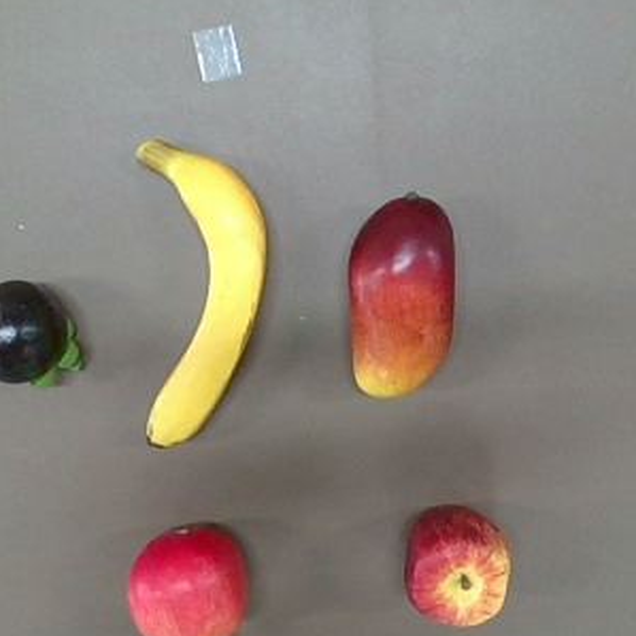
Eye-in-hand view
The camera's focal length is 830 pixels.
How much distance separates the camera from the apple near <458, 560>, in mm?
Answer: 500 mm
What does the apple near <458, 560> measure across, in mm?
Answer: 64 mm
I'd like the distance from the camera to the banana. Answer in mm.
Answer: 484 mm
